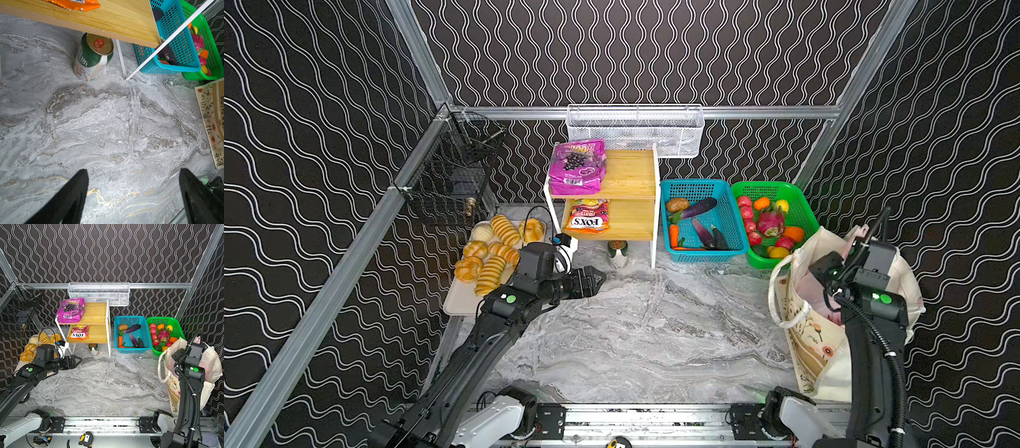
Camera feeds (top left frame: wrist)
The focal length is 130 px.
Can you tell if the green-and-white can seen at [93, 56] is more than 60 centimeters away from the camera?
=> no
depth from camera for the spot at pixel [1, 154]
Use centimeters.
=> 25.3 centimeters
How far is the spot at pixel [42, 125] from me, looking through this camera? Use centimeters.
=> 28.4 centimeters
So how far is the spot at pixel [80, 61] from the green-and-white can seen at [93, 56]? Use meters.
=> 0.045 meters
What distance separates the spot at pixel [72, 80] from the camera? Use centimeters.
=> 32.6 centimeters
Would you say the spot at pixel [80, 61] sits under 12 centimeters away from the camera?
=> no
